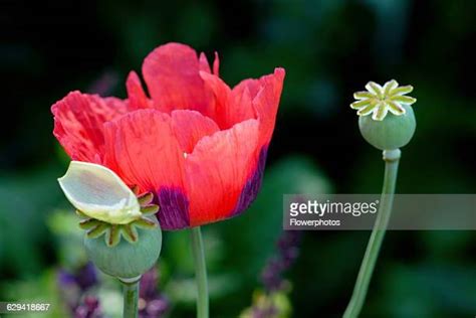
Operator: is the camera less than 0.82m away from point [123, 256]
A: No
B: Yes
Robot: B
Operator: is the camera less than 1m away from point [202, 201]
A: No
B: Yes
Robot: B
Operator: is the camera less than 1m away from the green seed pod near [126, 254]
A: No
B: Yes
Robot: B
Operator: is the camera less than 1.2m away from the red poppy flower near [178, 134]
A: No
B: Yes
Robot: B
Operator: is the camera less than 0.25m away from the poppy petal near [150, 161]
A: No
B: Yes
Robot: A
Operator: is the camera less than 1m away from point [142, 170]
A: Yes
B: No
Robot: A
